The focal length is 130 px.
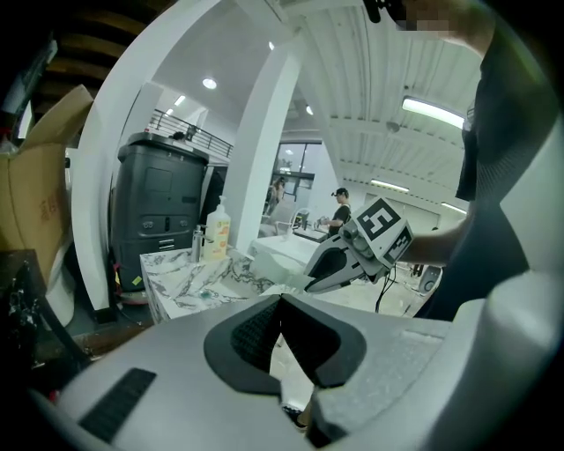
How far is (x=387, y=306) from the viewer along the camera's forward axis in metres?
1.67

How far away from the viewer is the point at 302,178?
5.92m

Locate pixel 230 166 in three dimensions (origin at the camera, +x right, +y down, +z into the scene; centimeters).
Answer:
(-36.2, -41.8, 86.3)

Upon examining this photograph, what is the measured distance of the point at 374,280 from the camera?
0.617 ft

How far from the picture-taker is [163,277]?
0.38 m

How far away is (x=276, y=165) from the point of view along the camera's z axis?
6.51 m

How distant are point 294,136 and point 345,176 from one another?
2903 mm

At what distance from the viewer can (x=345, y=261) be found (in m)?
0.21

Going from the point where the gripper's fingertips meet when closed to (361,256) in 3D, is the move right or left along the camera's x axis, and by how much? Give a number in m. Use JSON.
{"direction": "right", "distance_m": 0.120}

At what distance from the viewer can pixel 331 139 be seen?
2357mm

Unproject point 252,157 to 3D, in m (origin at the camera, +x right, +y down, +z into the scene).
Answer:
(-0.180, -0.427, 0.762)

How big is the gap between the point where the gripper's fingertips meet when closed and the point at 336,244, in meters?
0.16

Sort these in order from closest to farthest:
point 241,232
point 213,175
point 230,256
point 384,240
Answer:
point 384,240, point 230,256, point 241,232, point 213,175

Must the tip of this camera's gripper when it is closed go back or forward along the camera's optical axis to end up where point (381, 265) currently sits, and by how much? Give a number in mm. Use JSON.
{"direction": "forward", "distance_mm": 54}

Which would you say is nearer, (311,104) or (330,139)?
(311,104)

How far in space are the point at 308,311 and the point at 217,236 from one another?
58.3 cm

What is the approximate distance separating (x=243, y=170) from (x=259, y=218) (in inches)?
13.97

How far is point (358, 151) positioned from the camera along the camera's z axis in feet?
8.95

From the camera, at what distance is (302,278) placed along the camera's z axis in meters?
0.21

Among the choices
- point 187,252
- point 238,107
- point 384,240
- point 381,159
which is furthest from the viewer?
point 238,107

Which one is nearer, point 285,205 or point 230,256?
point 230,256

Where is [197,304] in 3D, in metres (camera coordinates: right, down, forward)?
(-0.343, 0.323, 0.446)

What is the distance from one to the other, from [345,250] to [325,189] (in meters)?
5.59

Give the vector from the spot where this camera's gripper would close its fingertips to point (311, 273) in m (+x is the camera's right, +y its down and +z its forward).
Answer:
(0.047, 0.035, 0.123)

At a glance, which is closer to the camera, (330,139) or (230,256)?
(230,256)

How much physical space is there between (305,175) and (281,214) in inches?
178.85

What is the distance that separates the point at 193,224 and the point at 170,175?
0.36 metres
